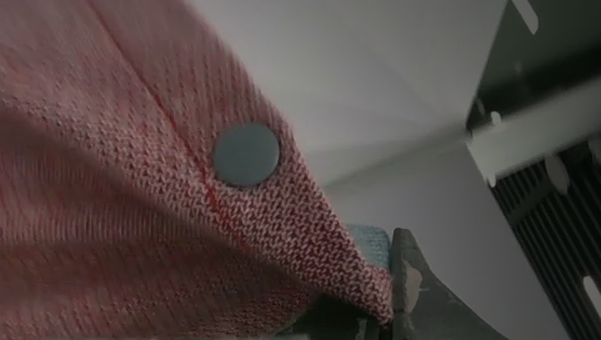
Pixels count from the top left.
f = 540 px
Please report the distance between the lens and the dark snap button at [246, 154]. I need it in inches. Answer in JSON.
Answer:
{"answer_in": 4.2}
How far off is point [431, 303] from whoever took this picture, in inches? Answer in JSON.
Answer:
{"answer_in": 3.4}
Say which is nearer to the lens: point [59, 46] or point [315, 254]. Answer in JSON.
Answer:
{"answer": "point [315, 254]"}
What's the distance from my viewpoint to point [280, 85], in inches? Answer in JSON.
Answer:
{"answer_in": 24.2}
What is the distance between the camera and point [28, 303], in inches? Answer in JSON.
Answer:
{"answer_in": 5.3}
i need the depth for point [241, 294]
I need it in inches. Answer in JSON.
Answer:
{"answer_in": 4.7}
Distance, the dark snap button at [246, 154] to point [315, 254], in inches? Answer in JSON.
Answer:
{"answer_in": 0.9}
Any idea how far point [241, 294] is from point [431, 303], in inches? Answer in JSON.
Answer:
{"answer_in": 1.8}
